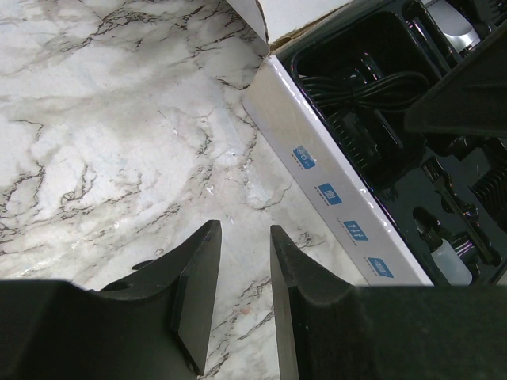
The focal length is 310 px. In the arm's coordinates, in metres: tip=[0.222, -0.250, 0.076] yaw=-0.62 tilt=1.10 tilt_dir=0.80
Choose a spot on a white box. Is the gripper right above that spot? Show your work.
White box: pixel (277, 106)
Where the gripper would land: (219, 240)
Error right in the image ≈ 0.028 m
Error up in the image ≈ 0.081 m
Image right, in the arm's axes = (cos(yaw), sin(yaw)) = (cos(-0.62), sin(-0.62)) = (0.814, -0.581)
Image up, in the arm's axes = (-sin(yaw), cos(yaw)) = (0.581, 0.814)
Move = error right × image right + error up × image up = 0.028 × (0.814, -0.581) + 0.081 × (0.581, 0.814) = (0.070, 0.050) m
Goal = tip + move = (0.222, -0.250) + (0.070, 0.050) = (0.292, -0.200) m
Distance to move = √(0.070² + 0.050²) = 0.086 m
Lined up (within 0.02 m)? 0.086 ≥ 0.02, so no
